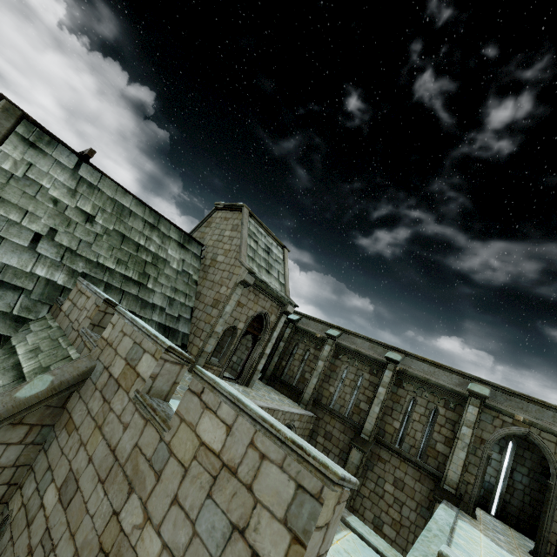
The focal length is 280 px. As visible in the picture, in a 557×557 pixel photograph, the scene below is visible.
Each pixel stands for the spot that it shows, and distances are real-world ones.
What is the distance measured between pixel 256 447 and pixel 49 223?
984 centimetres

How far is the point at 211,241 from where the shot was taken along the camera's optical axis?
48.8 feet

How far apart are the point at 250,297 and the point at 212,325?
2272 millimetres

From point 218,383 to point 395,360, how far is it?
42.0 ft

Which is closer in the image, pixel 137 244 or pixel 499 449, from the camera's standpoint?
pixel 137 244

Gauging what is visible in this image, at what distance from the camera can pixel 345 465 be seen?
13.4m

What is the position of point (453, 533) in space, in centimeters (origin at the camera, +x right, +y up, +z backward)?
(512, -743, -812)

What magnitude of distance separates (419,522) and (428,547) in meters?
7.41

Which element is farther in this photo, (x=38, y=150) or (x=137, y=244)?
(x=137, y=244)

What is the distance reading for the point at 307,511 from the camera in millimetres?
2523

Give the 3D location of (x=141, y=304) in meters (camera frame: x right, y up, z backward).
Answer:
(-5.35, -1.00, -10.87)

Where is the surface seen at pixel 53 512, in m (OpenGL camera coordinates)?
(-3.47, -3.60, -4.29)

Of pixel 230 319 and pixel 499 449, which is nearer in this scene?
pixel 230 319

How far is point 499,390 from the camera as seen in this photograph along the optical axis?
12062 millimetres

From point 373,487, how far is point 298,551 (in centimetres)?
1356

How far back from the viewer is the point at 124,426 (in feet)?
14.1

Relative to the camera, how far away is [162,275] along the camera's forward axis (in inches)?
478

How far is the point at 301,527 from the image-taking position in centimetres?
249

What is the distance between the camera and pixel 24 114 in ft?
29.8

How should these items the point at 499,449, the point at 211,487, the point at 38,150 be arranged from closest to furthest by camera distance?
the point at 211,487 → the point at 38,150 → the point at 499,449

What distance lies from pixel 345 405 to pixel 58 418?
1335cm

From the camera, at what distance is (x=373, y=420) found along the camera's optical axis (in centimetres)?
1387

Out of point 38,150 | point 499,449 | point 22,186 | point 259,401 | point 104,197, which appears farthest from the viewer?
point 499,449
